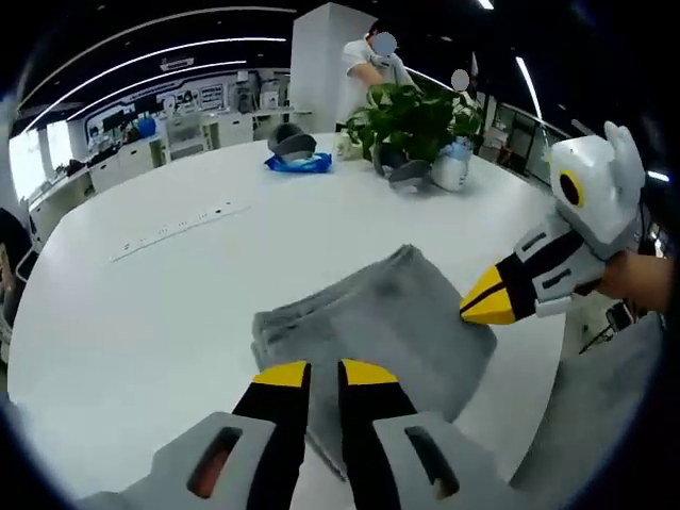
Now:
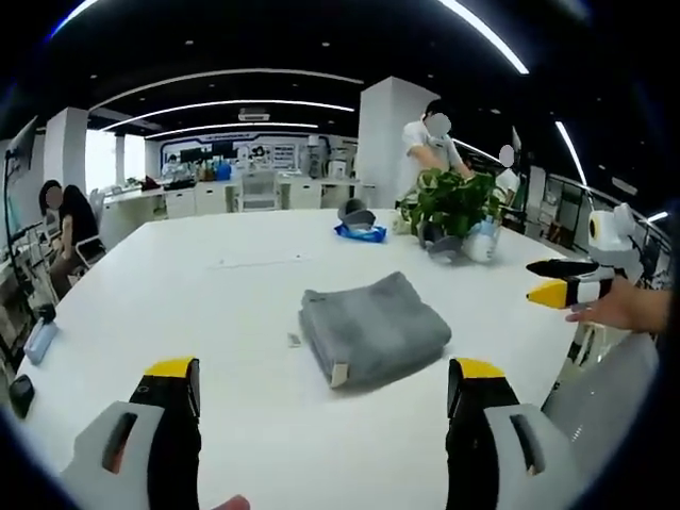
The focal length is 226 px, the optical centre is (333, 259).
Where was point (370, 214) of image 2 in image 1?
[309, 139]
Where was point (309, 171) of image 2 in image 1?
[238, 107]
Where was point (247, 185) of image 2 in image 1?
[172, 134]
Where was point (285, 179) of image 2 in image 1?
[213, 119]
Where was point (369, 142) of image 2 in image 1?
[304, 69]
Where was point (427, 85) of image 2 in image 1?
[370, 11]
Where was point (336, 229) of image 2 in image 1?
[268, 163]
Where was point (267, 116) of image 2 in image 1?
[191, 60]
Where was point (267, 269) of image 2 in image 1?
[181, 241]
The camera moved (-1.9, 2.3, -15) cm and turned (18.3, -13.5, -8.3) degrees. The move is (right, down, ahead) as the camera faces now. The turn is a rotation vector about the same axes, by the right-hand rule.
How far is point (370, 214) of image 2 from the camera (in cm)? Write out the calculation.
Same point in image 1: (309, 139)
Lens distortion: too large to triangulate
Depth by eye: about 71.5 cm
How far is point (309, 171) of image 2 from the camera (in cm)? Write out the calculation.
Same point in image 1: (238, 107)
Lens distortion: too large to triangulate
Depth by eye: about 346.3 cm
